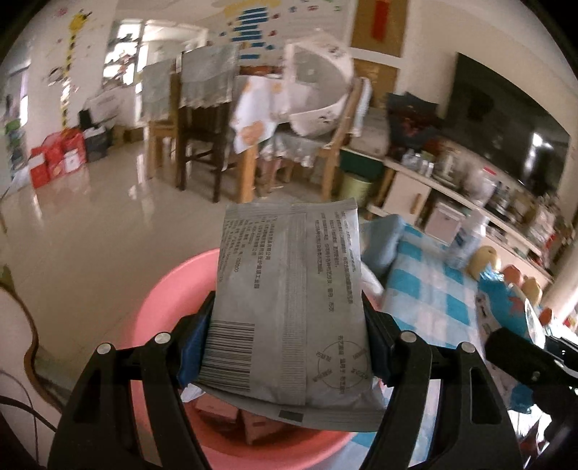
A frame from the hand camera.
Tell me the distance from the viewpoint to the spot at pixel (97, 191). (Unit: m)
It's about 1.270 m away.

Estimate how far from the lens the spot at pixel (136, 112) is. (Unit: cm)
Approximately 212.2 cm.

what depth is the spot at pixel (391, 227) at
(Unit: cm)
Looks like 42.5 cm.

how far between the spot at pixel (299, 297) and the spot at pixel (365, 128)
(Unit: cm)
It's about 154.7 cm.

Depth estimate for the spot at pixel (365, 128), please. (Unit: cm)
That's 132.6 cm.

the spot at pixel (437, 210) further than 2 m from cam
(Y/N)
N

